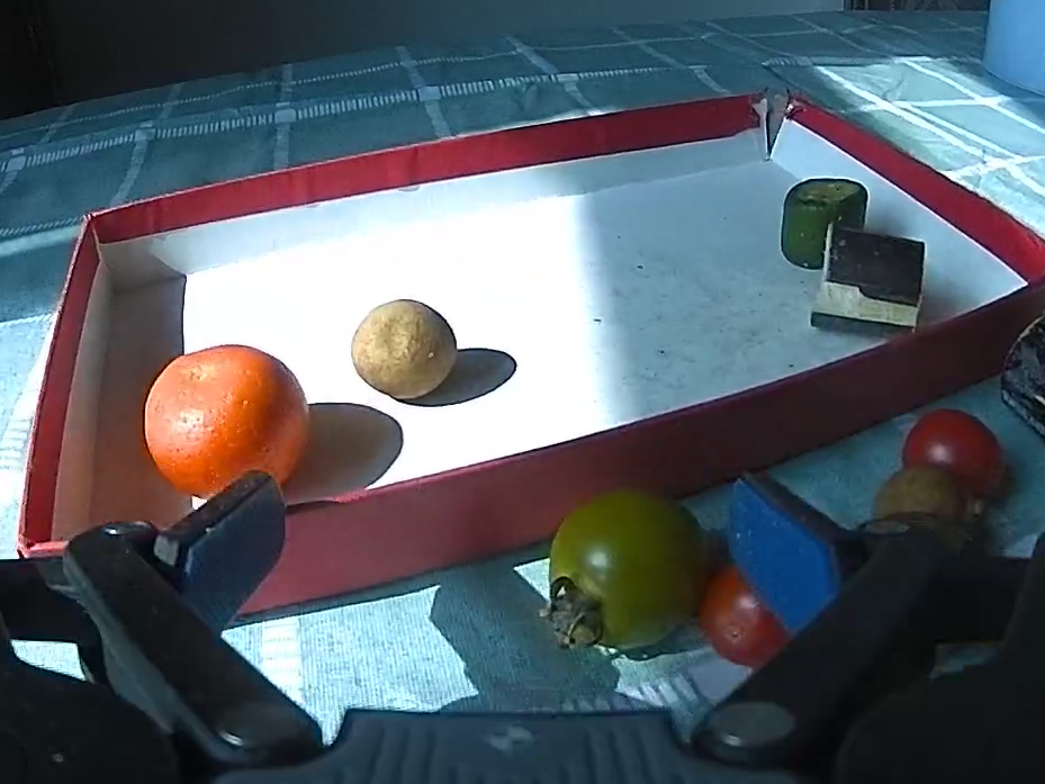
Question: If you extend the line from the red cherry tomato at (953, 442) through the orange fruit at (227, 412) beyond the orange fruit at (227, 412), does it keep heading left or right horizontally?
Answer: Left.

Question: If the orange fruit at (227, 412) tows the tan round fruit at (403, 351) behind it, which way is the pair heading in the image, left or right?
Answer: Left.

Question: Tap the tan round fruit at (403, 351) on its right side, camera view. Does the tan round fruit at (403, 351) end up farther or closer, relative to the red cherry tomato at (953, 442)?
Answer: Farther.

